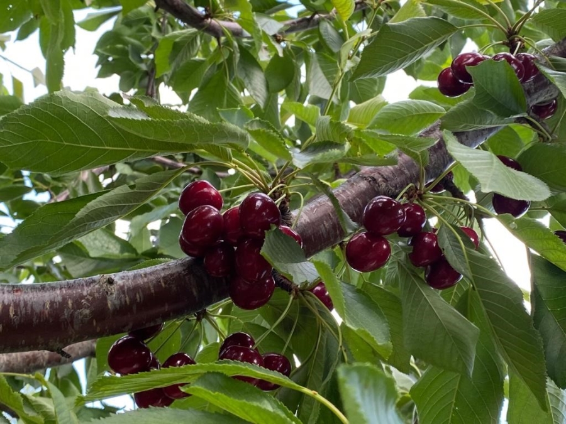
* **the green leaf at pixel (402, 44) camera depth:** 575 mm.
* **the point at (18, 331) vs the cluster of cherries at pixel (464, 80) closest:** The point at (18, 331).
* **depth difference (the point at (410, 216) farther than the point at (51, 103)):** 81 mm.
